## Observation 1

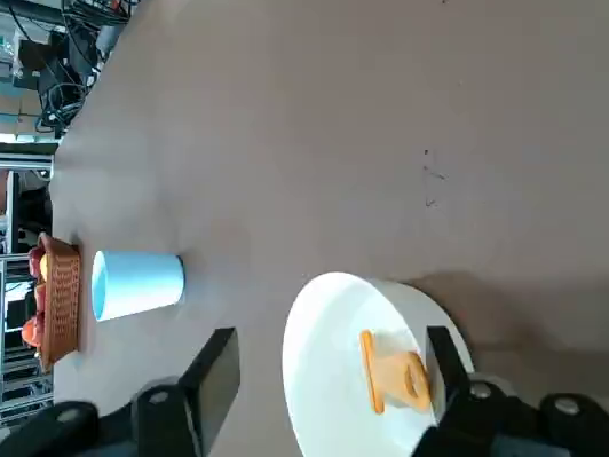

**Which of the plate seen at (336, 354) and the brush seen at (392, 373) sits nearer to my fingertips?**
the brush

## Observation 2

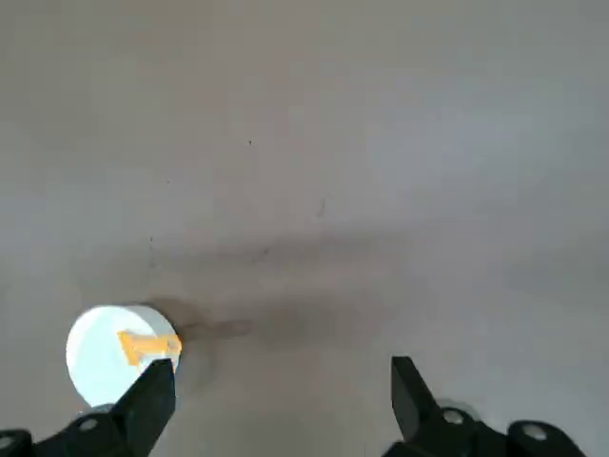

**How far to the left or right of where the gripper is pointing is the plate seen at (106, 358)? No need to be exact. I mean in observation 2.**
0.22 meters left

